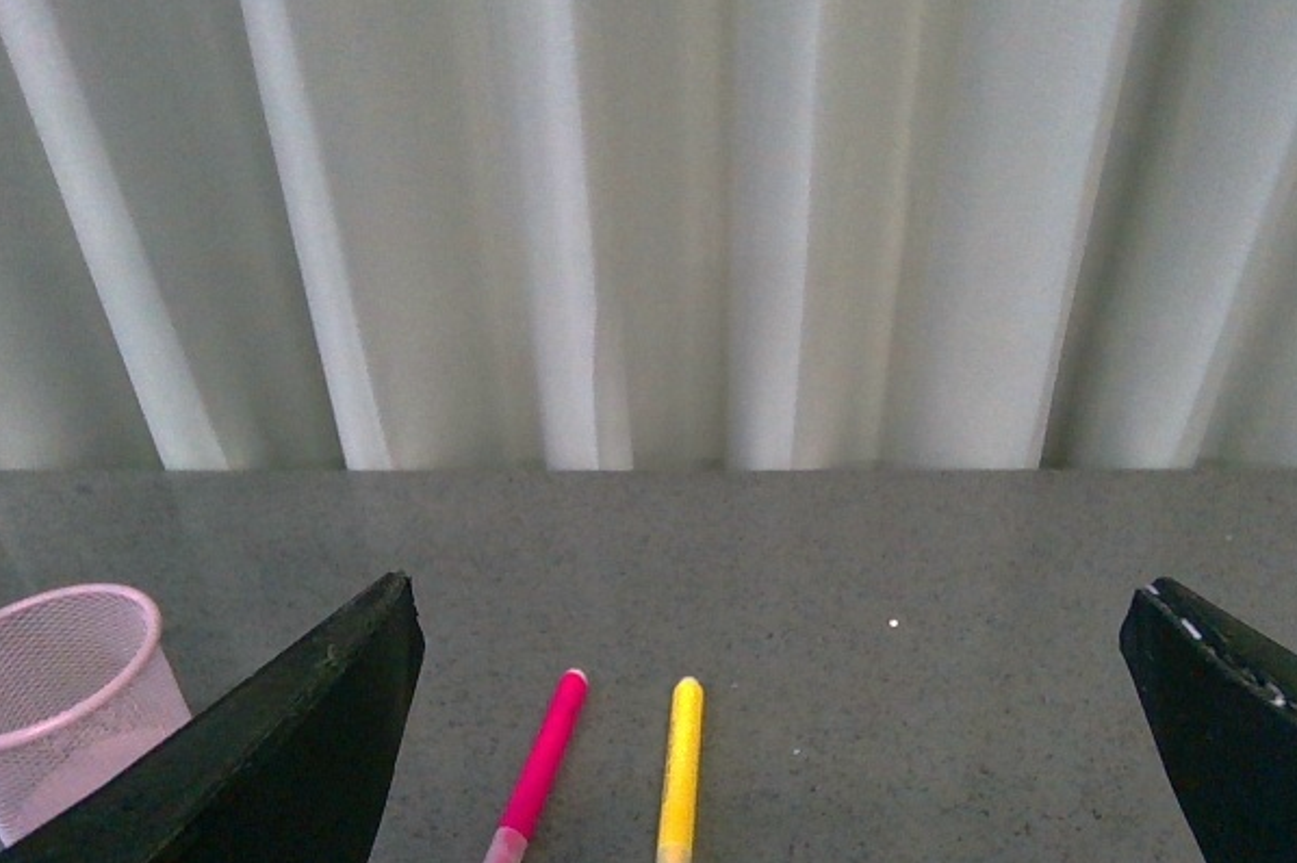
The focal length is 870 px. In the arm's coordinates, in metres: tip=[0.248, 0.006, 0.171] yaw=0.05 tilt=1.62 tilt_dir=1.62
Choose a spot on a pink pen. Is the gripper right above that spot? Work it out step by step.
Pink pen: pixel (508, 838)
Going straight down, the gripper lands: below the image
Gap right in the image ~ -0.094 m
Gap up in the image ~ 0.168 m
Image right, in the arm's axes = (cos(yaw), sin(yaw)) = (cos(0.05), sin(0.05)) = (0.999, 0.050)
Image up, in the arm's axes = (-sin(yaw), cos(yaw)) = (-0.050, 0.999)
Move = gap right * image right + gap up * image up = -0.094 * (0.999, 0.050) + 0.168 * (-0.050, 0.999) = (-0.102, 0.163) m
Target = tip + move = (0.248, 0.006) + (-0.102, 0.163) = (0.146, 0.169) m
Distance to move = sqrt((-0.102)**2 + 0.163**2) = 0.192 m
Lined up (within 0.02 m)? 0.192 >= 0.02, so no
